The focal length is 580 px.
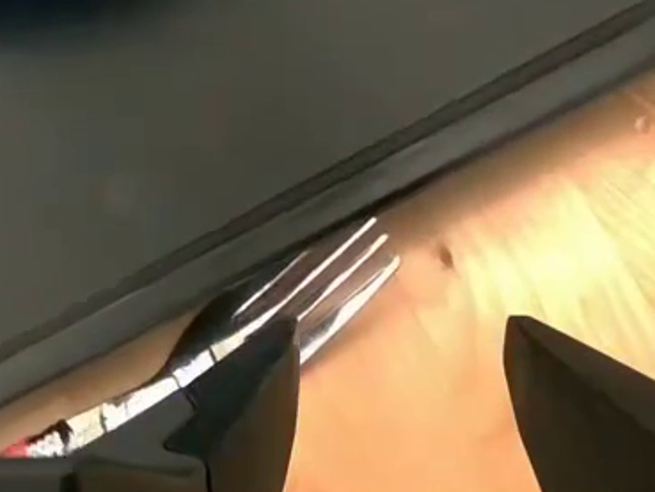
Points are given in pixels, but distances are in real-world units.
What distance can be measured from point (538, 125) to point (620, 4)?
4.3cm

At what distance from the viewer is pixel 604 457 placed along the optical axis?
7.2cm

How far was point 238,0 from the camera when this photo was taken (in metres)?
0.161

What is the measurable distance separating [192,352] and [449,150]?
7.4 cm

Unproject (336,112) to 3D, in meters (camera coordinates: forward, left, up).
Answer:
(0.145, -0.002, 0.033)

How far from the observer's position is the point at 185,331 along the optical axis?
13.8cm

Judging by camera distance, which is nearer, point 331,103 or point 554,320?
point 554,320

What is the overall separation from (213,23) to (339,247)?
0.248ft

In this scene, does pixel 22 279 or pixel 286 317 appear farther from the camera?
pixel 22 279

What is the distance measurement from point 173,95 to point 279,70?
31 mm

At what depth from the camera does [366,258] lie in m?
0.134

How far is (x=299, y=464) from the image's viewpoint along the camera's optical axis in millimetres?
130

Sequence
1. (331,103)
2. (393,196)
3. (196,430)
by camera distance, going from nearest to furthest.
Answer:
1. (196,430)
2. (393,196)
3. (331,103)

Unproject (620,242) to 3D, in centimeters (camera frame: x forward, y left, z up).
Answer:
(12.1, -6.2, 0.1)

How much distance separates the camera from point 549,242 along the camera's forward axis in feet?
0.412

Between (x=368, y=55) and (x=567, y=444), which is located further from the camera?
(x=368, y=55)

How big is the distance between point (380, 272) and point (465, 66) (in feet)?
0.176

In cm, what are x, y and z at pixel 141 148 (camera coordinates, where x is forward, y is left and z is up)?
(15.9, 5.1, 2.7)

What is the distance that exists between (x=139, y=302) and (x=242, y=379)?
0.200 ft

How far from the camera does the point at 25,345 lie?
0.140 metres

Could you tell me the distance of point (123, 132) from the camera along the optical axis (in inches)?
6.39

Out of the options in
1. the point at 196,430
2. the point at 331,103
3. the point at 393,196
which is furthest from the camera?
the point at 331,103

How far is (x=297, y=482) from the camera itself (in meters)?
0.130
